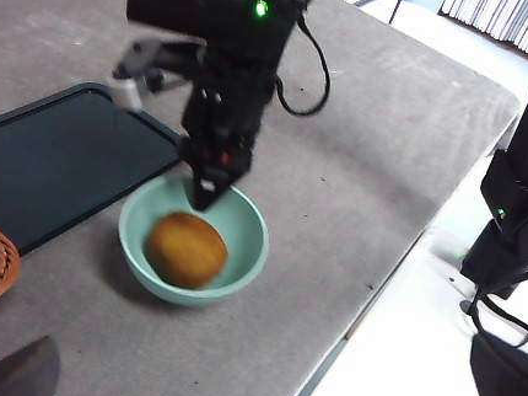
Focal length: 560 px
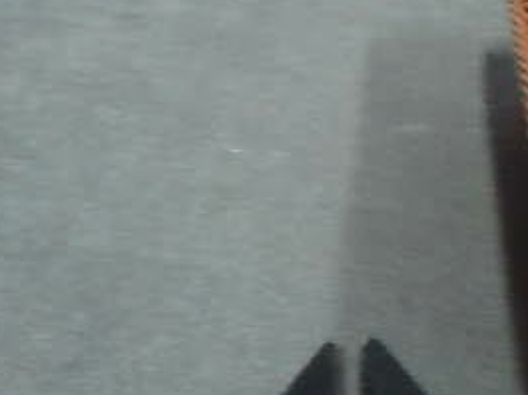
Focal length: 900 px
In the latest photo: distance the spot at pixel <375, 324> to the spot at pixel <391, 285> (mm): 20
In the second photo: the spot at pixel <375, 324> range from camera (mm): 299
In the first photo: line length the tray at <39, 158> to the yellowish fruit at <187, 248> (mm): 209
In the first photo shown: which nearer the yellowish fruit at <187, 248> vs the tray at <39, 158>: yellowish fruit
